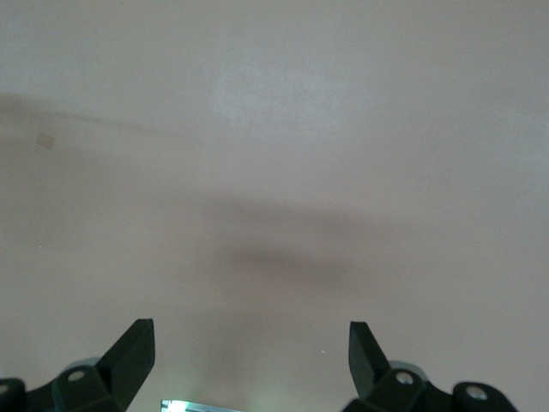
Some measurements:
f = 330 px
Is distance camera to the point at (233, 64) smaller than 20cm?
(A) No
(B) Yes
(A) No
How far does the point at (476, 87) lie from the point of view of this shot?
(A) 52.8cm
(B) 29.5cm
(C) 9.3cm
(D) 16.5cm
(A) 52.8cm
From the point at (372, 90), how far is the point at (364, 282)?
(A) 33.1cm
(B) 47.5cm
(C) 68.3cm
(A) 33.1cm
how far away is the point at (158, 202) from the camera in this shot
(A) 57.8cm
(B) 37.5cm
(A) 57.8cm
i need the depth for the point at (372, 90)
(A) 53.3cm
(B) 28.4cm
(A) 53.3cm
